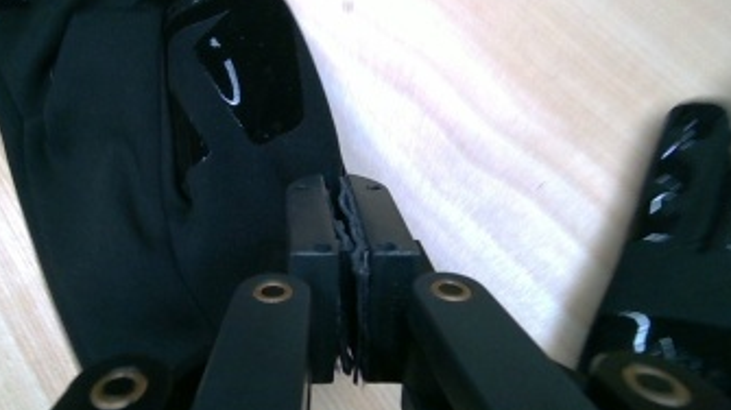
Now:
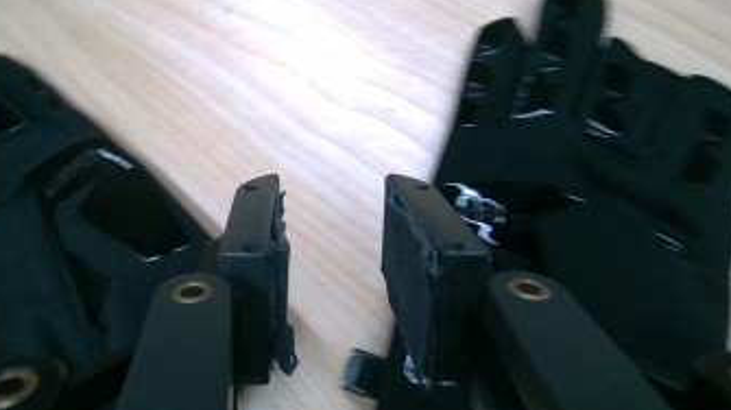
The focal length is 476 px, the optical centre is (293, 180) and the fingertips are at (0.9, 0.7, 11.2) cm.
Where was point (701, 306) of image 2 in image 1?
out of view
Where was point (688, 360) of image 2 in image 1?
out of view
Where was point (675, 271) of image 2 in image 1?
out of view
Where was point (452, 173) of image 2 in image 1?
[627, 296]
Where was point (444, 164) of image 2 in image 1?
[616, 281]
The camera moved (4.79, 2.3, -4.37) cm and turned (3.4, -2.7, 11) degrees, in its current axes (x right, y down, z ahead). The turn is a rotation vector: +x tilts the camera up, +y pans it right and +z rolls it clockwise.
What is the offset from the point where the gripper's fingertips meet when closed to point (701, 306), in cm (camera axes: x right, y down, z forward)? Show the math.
Match in image 1: out of view, so can't triangulate
Depth ~ 14.1 cm
Right of the camera = (x - centre x) * depth / focal length = (701 - 293) * 14.1 / 476 = 12.1 cm
Down from the camera = (y - centre y) * depth / focal length = (306 - 180) * 14.1 / 476 = 3.7 cm
Offset = (right, down, depth) - fingertips = (12.1, 3.7, 14.1) - (0.9, 0.7, 11.2) = (11.2, 3.0, 2.9) cm
Between the fingers? no
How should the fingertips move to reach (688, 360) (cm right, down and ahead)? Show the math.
Match in image 1: out of view, so can't triangulate
Depth ~ 13.2 cm
Right of the camera ~ 11.1 cm
Down from the camera ~ 5.1 cm
Offset = (right, down, depth) - fingertips = (11.1, 5.1, 13.2) - (0.9, 0.7, 11.2) = (10.2, 4.4, 2.0) cm
Between the fingers? no
